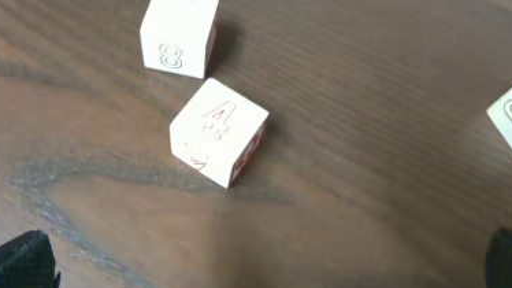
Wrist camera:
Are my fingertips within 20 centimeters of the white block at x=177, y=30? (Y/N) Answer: Y
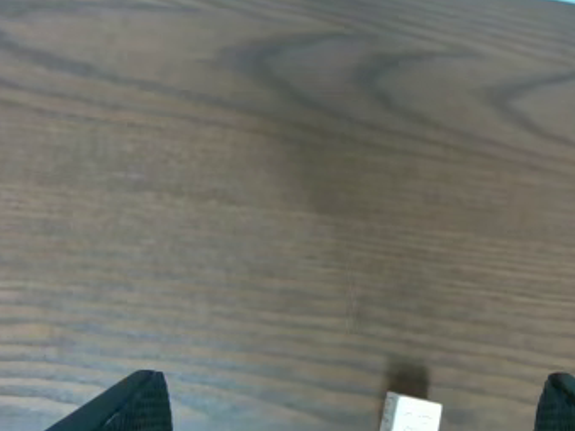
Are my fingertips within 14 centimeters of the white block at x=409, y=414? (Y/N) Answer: N
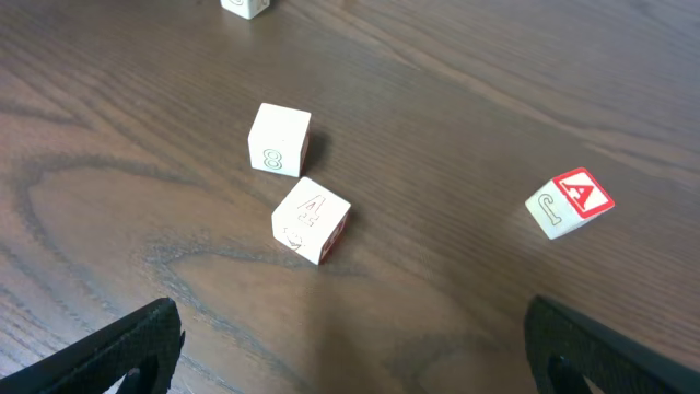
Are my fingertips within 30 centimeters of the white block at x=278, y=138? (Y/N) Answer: Y
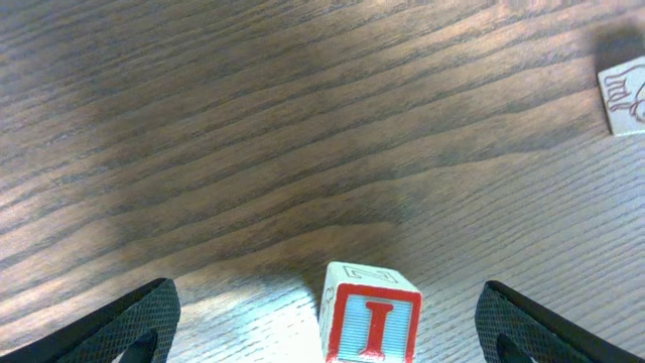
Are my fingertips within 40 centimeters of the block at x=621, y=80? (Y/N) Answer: Y
